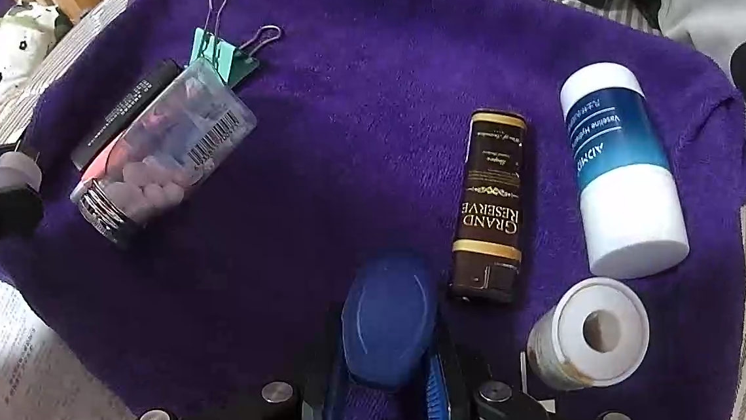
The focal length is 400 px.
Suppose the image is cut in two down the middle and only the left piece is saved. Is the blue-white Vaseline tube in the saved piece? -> no
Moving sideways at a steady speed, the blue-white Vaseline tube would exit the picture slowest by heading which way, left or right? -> left
